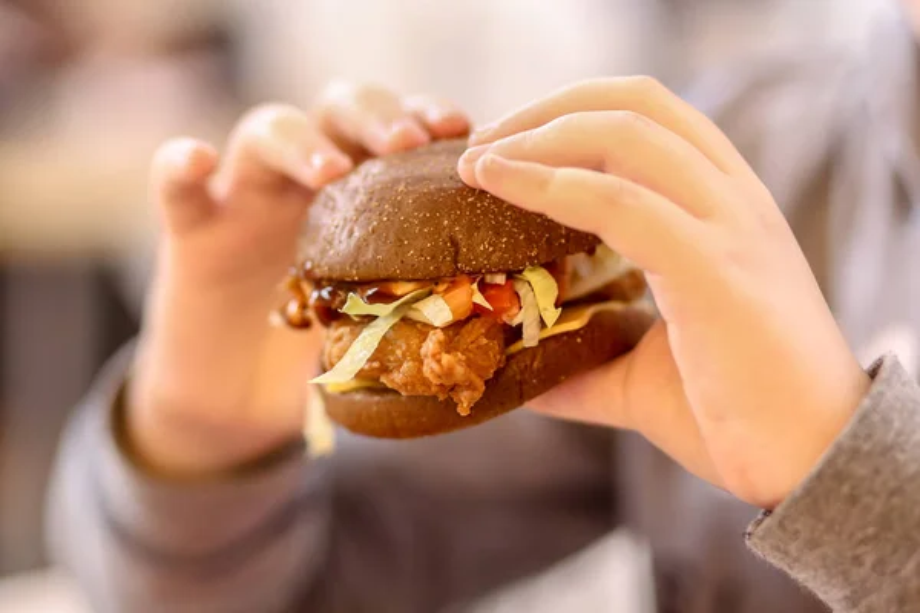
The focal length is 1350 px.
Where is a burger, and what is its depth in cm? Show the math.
Location: (451, 299)
Edges: (289, 278), (650, 321)
Size in the image = √((650 − 289)² + (321 − 278)²) = 364 px
Actual size ≈ 9.4 cm
Depth = focal length × actual size / size in the image = 1350 × 9.4 / 364 = 34.9 cm
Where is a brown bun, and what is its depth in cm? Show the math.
Location: (499, 388)
Edges: (345, 428), (652, 317)
Size in the image = √((652 − 345)² + (428 − 317)²) = 326 px
Actual size ≈ 8.4 cm
Depth = focal length × actual size / size in the image = 1350 × 8.4 / 326 = 34.8 cm
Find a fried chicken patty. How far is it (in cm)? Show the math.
Location: (428, 357)
Edges: (324, 350), (503, 363)
Size in the image = √((503 − 324)² + (363 − 350)²) = 179 px
Actual size ≈ 4.6 cm
Depth = focal length × actual size / size in the image = 1350 × 4.6 / 179 = 34.7 cm
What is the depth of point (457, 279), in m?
0.345
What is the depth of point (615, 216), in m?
0.294
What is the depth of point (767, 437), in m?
0.301
